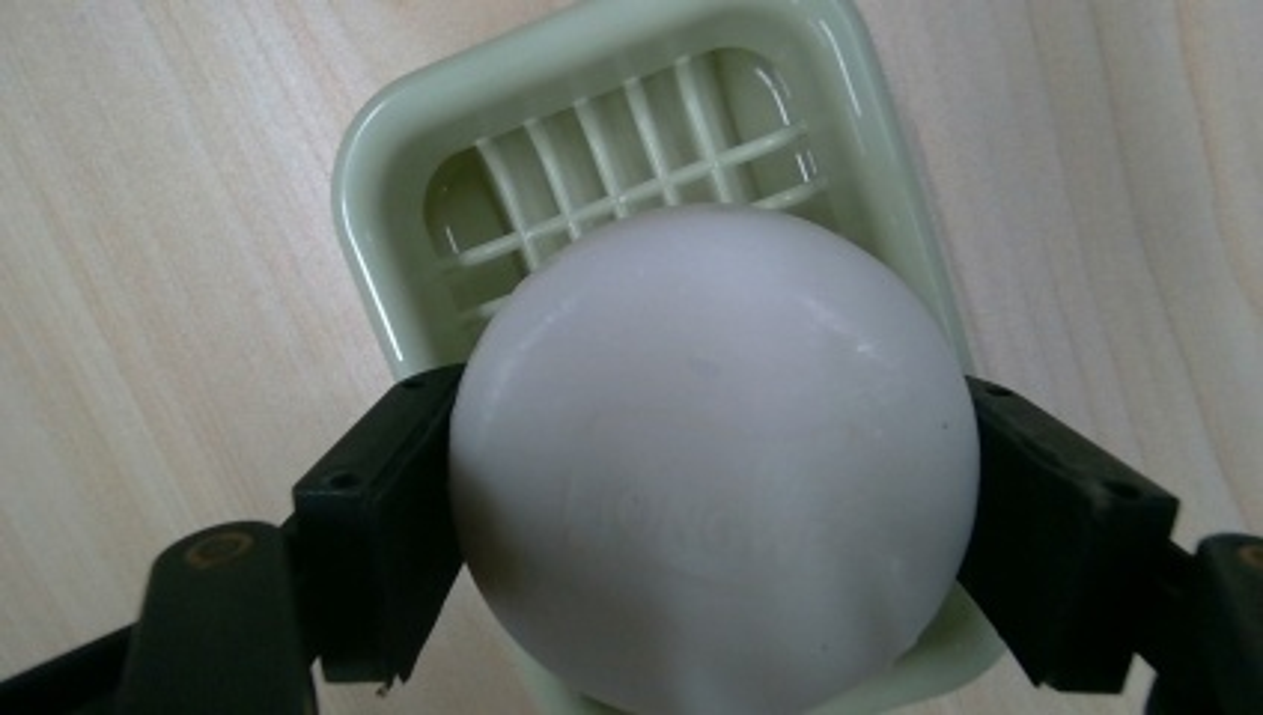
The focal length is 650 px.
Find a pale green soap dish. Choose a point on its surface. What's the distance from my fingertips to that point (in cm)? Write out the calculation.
Where the fingertips would meet: pixel (681, 394), depth ≈ 11.2 cm
Pale green soap dish: pixel (641, 105), depth ≈ 10.5 cm
Forward = object depth - fingertip depth = 10.5 - 11.2 = -0.7 cm
Right of the fingertips ≈ -0.7 cm
Down from the fingertips ≈ -4.8 cm
Total distance = √(forward² + right² + down²) = √((-0.7)² + (-0.7)² + (-4.8)²) = 4.9 cm
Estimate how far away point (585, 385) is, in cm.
6.6
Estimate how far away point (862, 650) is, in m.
0.070
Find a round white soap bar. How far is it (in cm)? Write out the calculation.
Location: (716, 439)
Edge pixels: (451, 460), (975, 460)
Apparent size = 975 - 451 = 524 px
Physical size ≈ 5.8 cm
Depth = focal length × physical size / apparent size = 650 × 5.8 / 524 = 7.2 cm
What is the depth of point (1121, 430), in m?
0.131
